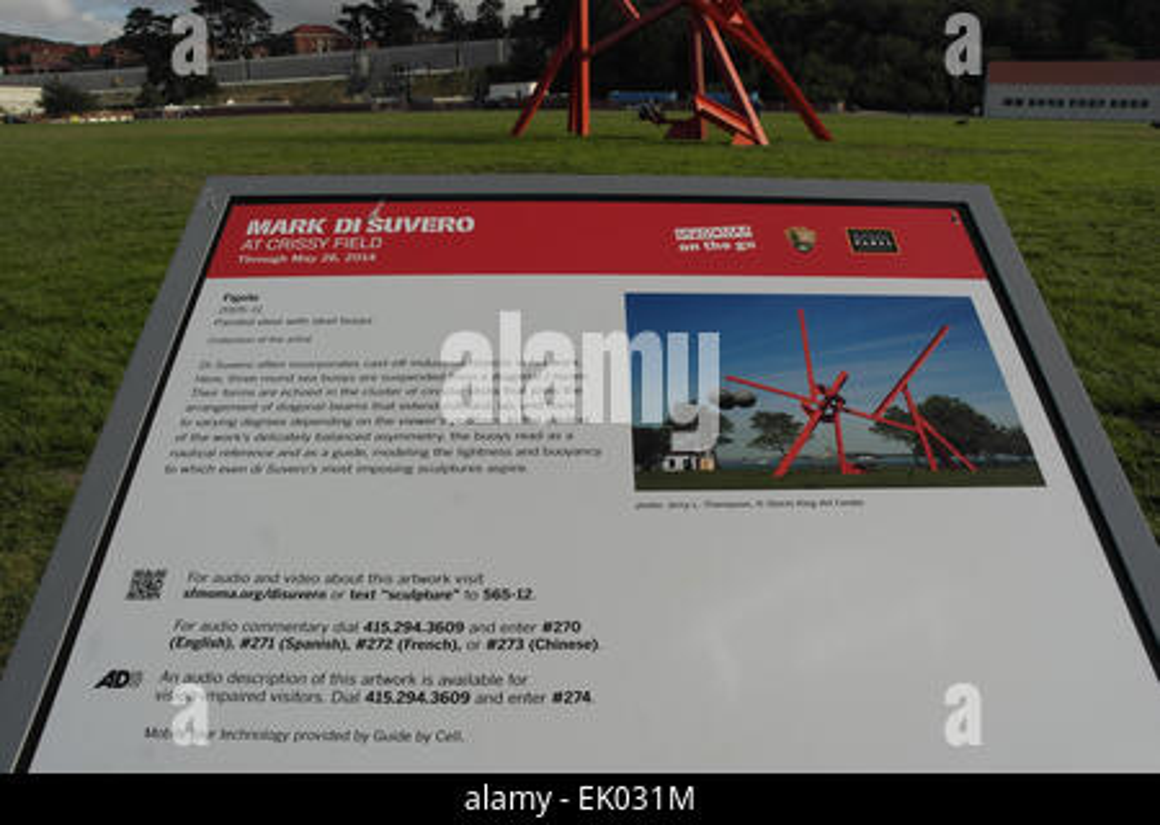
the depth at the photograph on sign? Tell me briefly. 1.28 meters from the camera.
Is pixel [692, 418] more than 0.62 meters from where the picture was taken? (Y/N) Y
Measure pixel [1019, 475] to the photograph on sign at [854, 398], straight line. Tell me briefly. It's about 0.16 meters.
